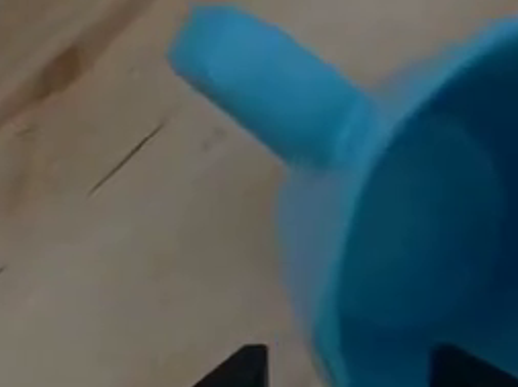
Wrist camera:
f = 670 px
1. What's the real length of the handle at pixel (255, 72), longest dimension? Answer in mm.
33 mm
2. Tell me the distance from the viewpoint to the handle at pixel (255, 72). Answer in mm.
101 mm
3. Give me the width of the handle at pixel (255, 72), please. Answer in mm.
15 mm
